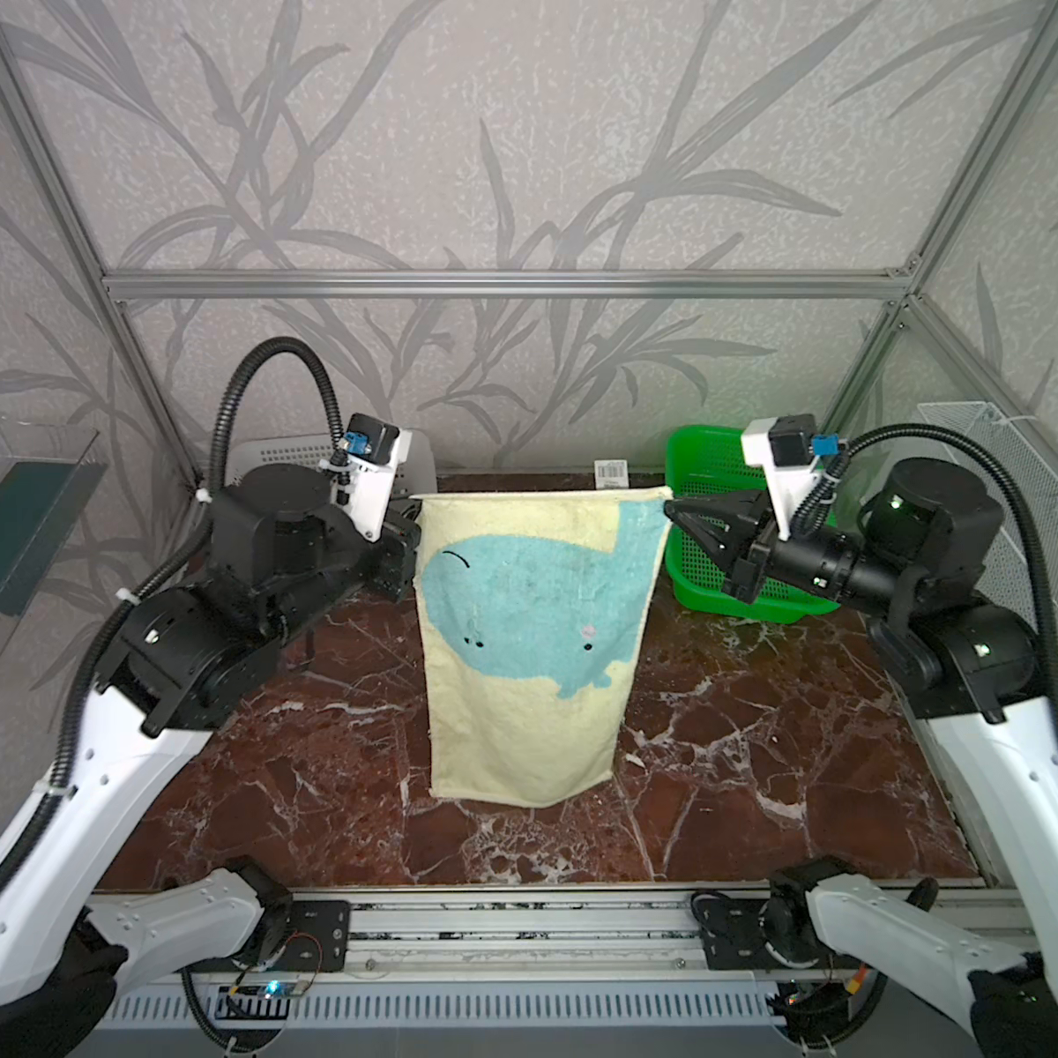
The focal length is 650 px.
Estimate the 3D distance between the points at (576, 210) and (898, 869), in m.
0.958
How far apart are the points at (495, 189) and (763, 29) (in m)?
0.354
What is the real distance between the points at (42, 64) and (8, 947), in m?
0.919
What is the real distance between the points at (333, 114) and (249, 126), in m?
0.109
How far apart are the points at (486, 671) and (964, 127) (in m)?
0.913
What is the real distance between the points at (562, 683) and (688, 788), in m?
0.318
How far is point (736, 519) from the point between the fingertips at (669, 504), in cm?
7.2
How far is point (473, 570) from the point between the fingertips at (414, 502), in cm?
9.1
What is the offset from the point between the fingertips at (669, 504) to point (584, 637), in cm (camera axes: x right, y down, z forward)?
-6.7, 13.3, 6.5
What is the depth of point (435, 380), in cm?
113.1
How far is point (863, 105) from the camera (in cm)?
81.4
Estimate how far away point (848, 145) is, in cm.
84.7
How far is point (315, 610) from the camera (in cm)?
46.7
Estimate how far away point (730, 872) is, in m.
0.804
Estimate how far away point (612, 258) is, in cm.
96.2
